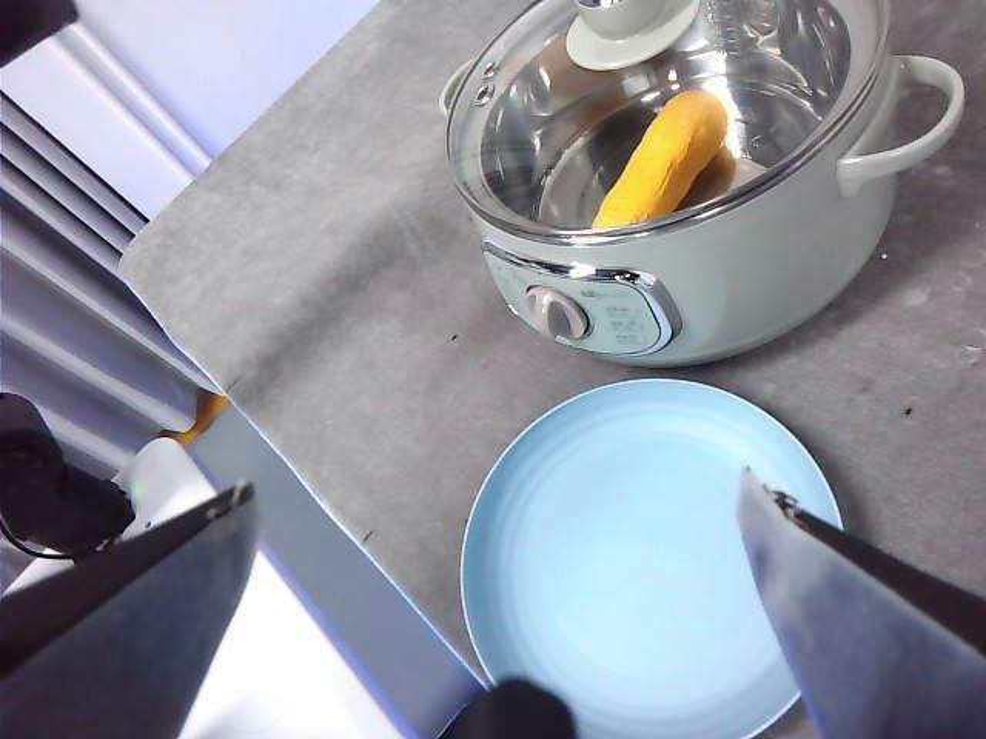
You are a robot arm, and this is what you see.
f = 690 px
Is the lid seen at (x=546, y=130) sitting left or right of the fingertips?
right

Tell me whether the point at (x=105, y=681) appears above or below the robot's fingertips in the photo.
below

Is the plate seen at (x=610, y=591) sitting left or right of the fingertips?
right

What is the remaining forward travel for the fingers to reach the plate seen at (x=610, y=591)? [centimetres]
about 19.0 cm

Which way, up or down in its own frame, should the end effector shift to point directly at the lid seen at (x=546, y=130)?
up

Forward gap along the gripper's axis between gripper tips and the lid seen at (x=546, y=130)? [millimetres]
about 397 mm

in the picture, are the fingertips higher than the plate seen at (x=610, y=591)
yes

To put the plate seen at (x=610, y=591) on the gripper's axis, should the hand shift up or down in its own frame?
down

